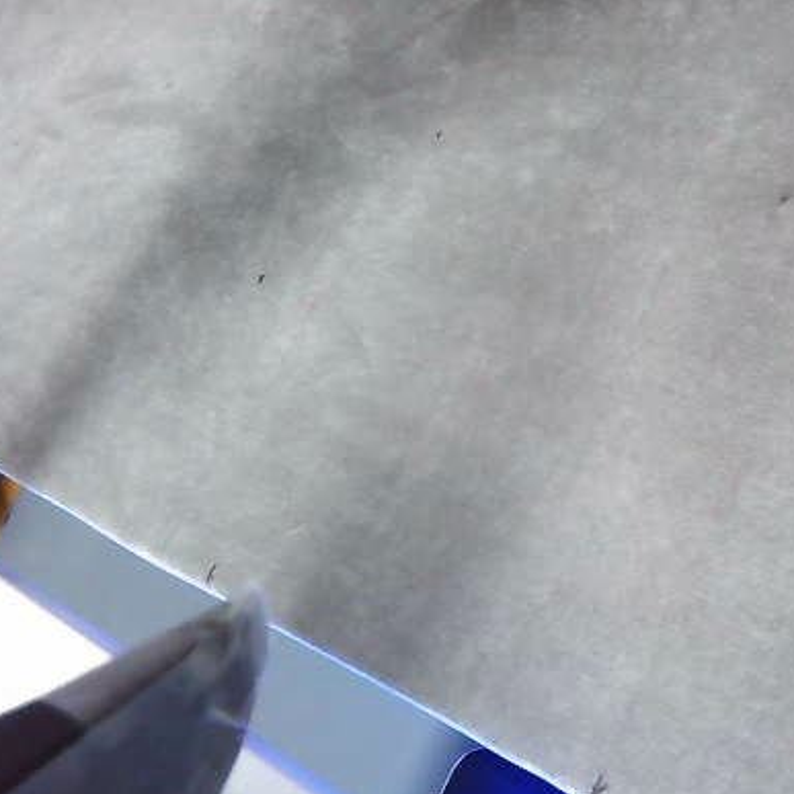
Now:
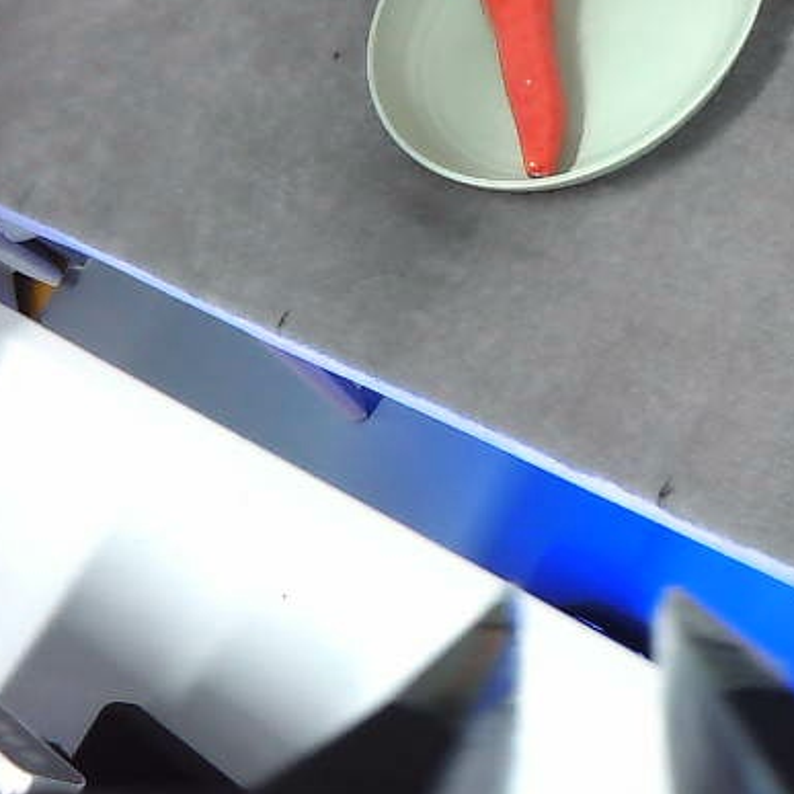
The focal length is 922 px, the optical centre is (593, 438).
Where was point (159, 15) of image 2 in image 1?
[91, 233]
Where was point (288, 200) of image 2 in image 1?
[216, 438]
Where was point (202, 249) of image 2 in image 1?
[132, 492]
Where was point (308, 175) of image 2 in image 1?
[235, 410]
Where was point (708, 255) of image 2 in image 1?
[635, 508]
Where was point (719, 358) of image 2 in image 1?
[650, 629]
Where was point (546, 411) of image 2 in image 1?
[474, 686]
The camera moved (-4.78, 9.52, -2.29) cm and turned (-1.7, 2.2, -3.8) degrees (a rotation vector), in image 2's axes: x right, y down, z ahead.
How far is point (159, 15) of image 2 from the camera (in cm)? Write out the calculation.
Same point in image 1: (91, 233)
Lens distortion: small
With the camera's turn undone = (91, 233) rotated by (1.7, -2.2, 3.8) degrees = (56, 164)
Disparity in y = 164 - 15 = 149 px
Pixels from centre = 164 - 438 = -274 px
Depth = (focal length * move down - pixels from centre * move ahead) / disparity = (922 * 9.52 - (-274) * (-2.29)) / 149 = (8777.44 - 627.46) / 149 = 8149.98 / 149 = 54.7 cm
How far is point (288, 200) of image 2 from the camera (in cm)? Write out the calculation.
Same point in image 1: (216, 438)
Lens distortion: small
With the camera's turn undone = (216, 438) rotated by (1.7, -2.2, 3.8) degrees = (175, 384)
Disparity in y = 384 - 200 = 184 px
Pixels from centre = 384 - 438 = -54 px
Depth = (focal length * move down - pixels from centre * move ahead) / disparity = (922 * 9.52 - (-54) * (-2.29)) / 184 = (8777.44 - 123.66) / 184 = 8653.78 / 184 = 47.0 cm
